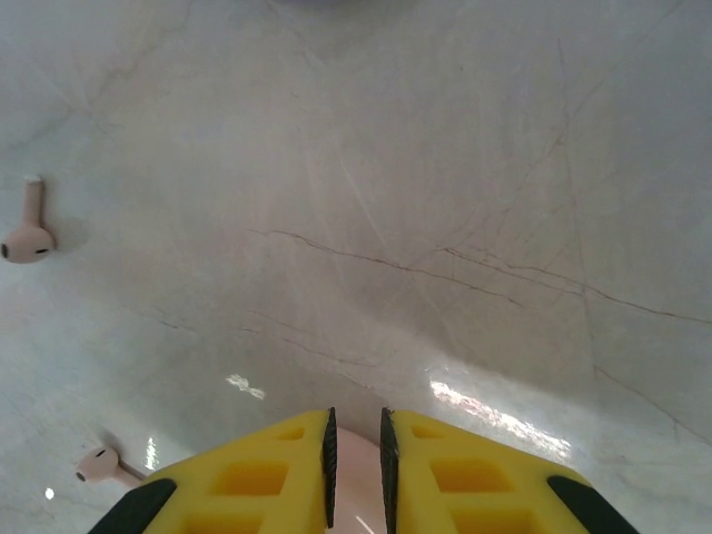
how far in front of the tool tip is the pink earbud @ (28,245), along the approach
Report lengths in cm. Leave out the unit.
7.7
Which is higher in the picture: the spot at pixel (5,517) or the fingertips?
the fingertips
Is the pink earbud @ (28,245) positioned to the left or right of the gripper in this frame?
left
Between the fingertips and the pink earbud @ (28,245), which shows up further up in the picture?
the pink earbud @ (28,245)
